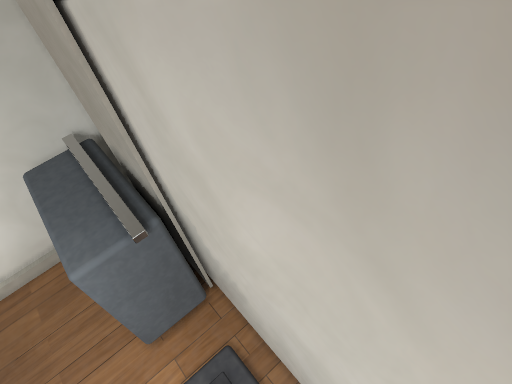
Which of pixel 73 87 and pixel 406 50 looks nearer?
pixel 406 50

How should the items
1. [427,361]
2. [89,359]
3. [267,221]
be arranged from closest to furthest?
[427,361] < [267,221] < [89,359]

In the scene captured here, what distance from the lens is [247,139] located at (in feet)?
1.565

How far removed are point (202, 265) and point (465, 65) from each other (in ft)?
6.523

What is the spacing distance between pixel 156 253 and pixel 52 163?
855mm

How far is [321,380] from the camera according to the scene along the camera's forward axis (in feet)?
3.690

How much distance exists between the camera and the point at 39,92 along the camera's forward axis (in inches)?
72.32

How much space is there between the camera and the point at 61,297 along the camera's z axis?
7.158ft

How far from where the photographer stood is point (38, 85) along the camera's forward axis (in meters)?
1.818

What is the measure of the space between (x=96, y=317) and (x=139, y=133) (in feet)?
4.732

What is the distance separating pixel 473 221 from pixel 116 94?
1.053 metres

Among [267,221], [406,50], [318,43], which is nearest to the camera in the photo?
[406,50]

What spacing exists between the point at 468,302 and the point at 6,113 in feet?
7.170

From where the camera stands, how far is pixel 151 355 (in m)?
1.831

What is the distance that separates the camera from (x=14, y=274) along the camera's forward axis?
2.262 metres

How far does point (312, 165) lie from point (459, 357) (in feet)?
0.872

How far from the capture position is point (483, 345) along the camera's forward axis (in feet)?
1.064

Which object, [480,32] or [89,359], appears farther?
[89,359]

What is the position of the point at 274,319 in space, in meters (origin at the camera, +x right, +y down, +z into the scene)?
(0.064, 0.438, 1.157)

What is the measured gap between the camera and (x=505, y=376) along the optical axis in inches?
12.80

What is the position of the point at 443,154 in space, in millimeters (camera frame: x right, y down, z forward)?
(131, -26, 235)

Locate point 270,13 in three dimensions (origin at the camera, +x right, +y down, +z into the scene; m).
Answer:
(0.012, -0.154, 0.290)

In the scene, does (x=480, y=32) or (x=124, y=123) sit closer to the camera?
(x=480, y=32)
